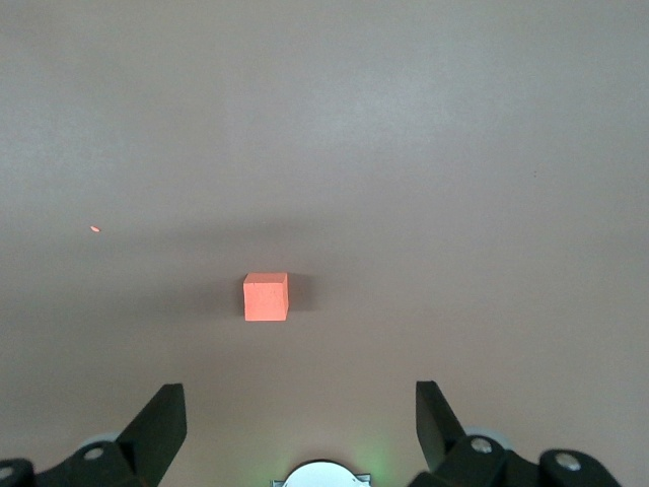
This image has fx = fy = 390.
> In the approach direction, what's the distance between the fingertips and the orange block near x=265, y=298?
42.4 cm forward.
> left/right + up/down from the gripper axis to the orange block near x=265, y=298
7.8 cm left, 7.0 cm down.
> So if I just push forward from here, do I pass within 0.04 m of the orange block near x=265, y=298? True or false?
false
